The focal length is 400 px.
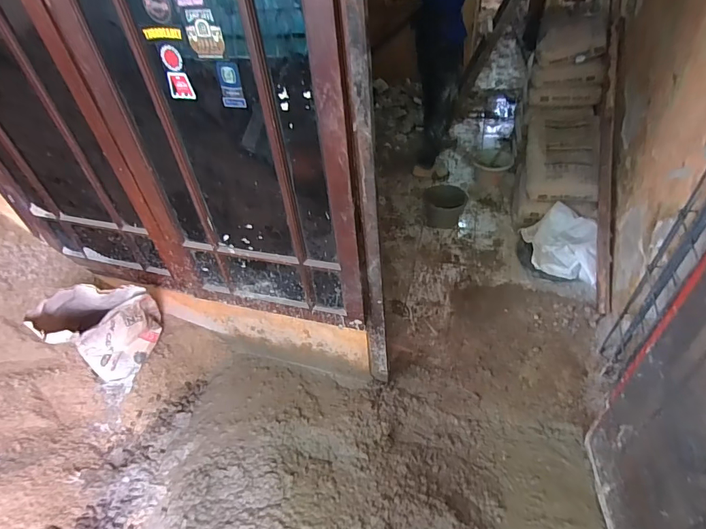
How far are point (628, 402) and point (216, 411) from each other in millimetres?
1387

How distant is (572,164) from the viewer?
2.02m

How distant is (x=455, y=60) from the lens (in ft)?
7.29

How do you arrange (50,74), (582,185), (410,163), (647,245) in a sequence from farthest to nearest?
(410,163) → (582,185) → (647,245) → (50,74)

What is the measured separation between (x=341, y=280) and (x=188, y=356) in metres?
0.88

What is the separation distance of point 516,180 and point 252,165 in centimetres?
158.2

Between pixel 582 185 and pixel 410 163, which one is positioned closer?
pixel 582 185

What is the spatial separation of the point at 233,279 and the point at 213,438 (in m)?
0.61

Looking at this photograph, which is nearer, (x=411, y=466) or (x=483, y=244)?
(x=411, y=466)

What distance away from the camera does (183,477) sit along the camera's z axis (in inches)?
56.19

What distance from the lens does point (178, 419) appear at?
1.55m

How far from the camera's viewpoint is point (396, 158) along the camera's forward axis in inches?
111.48

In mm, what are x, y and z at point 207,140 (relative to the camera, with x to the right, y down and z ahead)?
(-775, -664, 2157)

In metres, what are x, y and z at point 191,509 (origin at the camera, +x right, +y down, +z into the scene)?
(-0.540, 0.820, 1.350)

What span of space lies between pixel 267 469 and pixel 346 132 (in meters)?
1.17

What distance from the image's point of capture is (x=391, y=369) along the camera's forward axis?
1.68m

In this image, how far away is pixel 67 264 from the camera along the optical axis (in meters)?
1.68

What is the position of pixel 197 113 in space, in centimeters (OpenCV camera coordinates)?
(-80.9, -78.6, 209.3)

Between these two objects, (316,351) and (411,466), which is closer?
(411,466)

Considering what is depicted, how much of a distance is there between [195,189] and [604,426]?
1.47 m

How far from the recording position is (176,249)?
1.40m

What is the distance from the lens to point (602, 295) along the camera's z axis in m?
1.78

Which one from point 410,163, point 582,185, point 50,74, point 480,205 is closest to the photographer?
point 50,74
